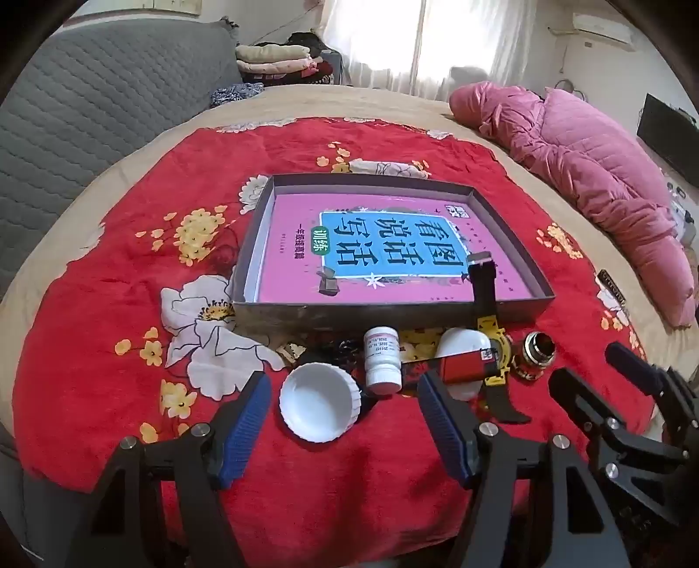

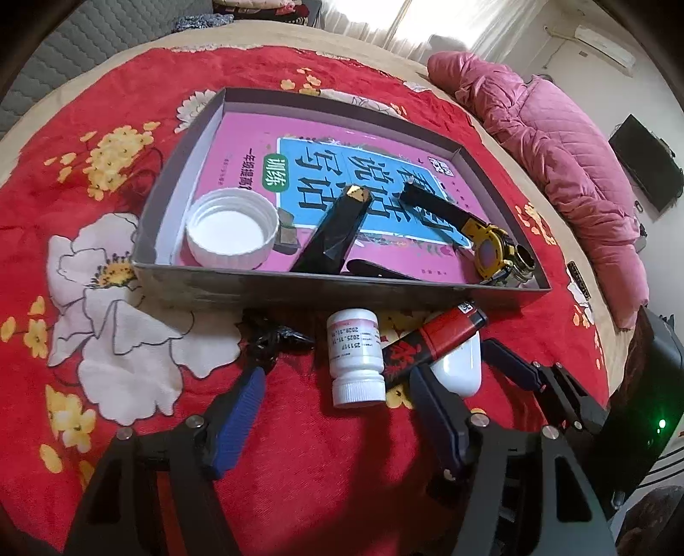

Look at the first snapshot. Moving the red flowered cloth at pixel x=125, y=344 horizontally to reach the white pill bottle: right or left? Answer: right
